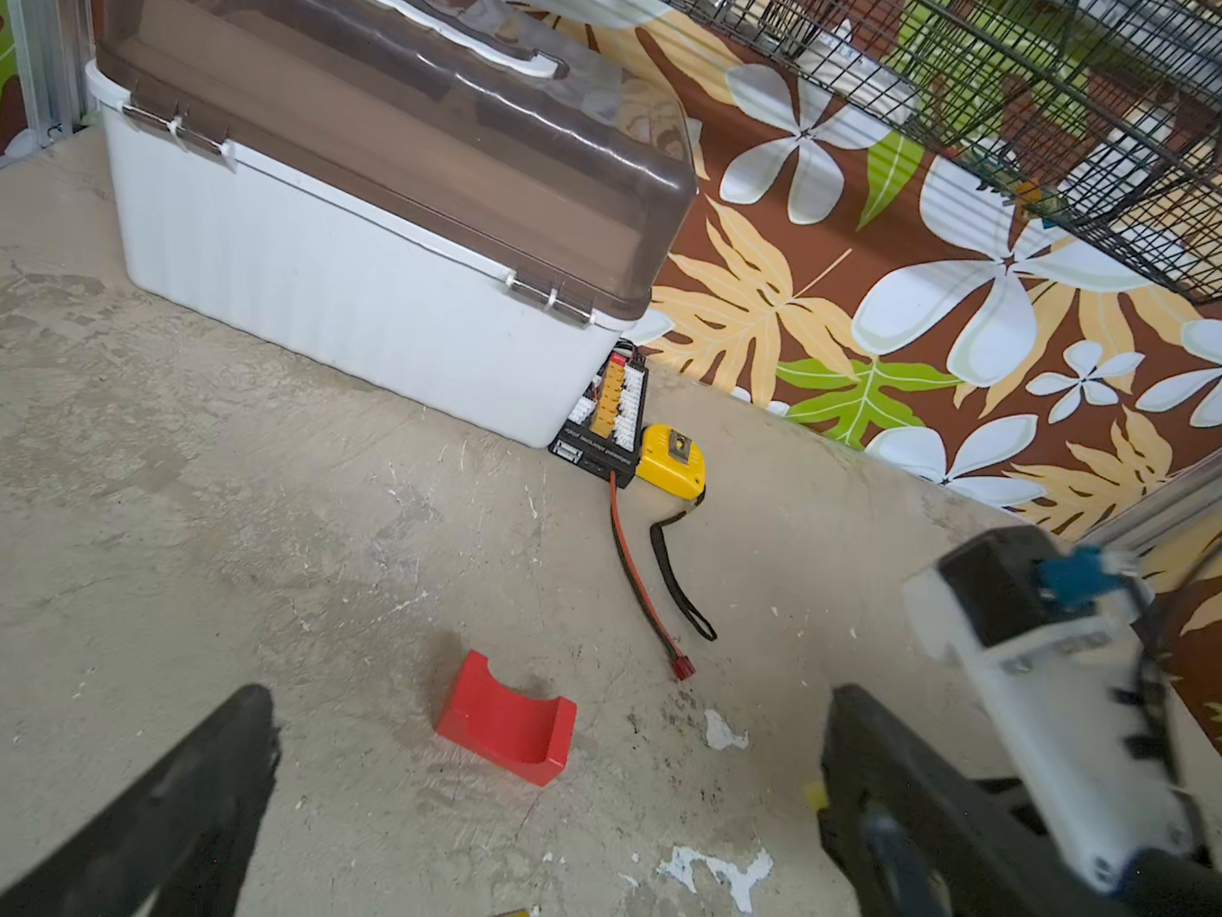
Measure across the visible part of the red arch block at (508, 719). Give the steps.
Physical size ≈ 6.2 cm
Edge pixels: (452, 690), (569, 751)
Size in pixels = sqrt((569 - 452)^2 + (751 - 690)^2) = 132 px
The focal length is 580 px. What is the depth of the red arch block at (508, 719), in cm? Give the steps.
Depth = focal length * physical size / size in pixels = 580 * 6.2 / 132 = 27.2 cm
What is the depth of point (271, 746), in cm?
9.5
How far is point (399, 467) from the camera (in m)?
0.384
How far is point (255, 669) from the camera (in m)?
0.275
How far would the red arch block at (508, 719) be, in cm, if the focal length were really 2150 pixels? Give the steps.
Depth = focal length * physical size / size in pixels = 2150 * 6.2 / 132 = 101.0 cm
